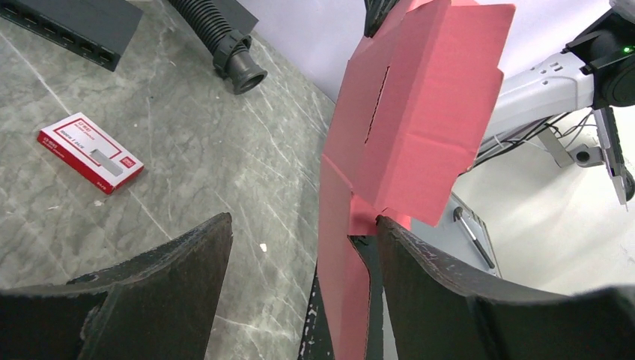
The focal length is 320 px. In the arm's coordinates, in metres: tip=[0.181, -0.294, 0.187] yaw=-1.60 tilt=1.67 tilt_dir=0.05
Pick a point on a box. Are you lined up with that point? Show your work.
Box: at (73, 138)
Going straight down, the gripper lands at: (303, 220)
Offset right in the picture ≈ -0.126 m
Offset up in the picture ≈ 0.116 m
Picture right, in the arm's axes = (cos(yaw), sin(yaw)) = (cos(-1.60), sin(-1.60)) = (-0.029, -1.000)
Picture up, in the arm's axes = (-sin(yaw), cos(yaw)) = (1.000, -0.029)
Move = offset right · picture right + offset up · picture up = -0.126 · (-0.029, -1.000) + 0.116 · (1.000, -0.029) = (0.120, 0.123) m
Target = tip + move = (0.181, -0.294) + (0.120, 0.123) = (0.301, -0.171) m
Distance to move = √(0.120² + 0.123²) = 0.172 m
Lined up (within 0.02 m)? 0.172 ≥ 0.02, so no
